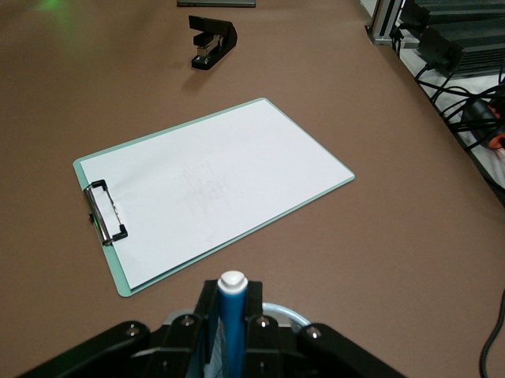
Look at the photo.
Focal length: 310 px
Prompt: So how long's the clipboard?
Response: It comes to about 308 mm.

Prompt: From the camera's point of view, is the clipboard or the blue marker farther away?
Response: Looks like the clipboard.

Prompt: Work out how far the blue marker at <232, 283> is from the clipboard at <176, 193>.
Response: approx 241 mm

